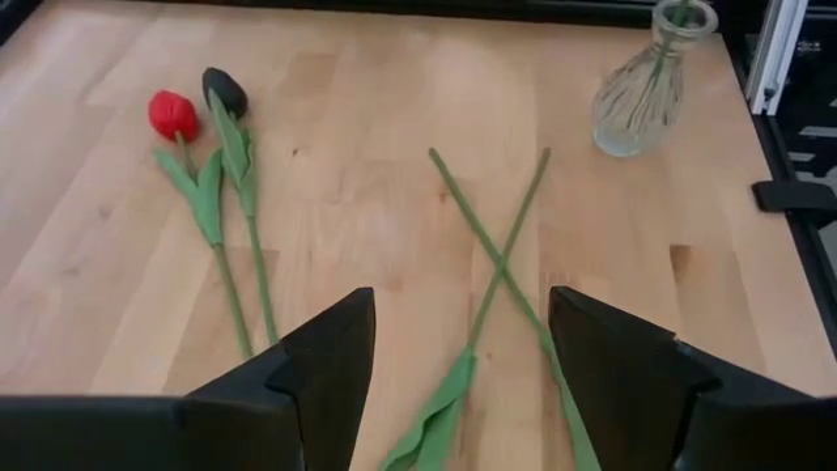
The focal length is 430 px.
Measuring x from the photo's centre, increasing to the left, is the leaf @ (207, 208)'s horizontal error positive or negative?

Positive

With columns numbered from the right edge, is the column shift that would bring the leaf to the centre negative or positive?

Negative

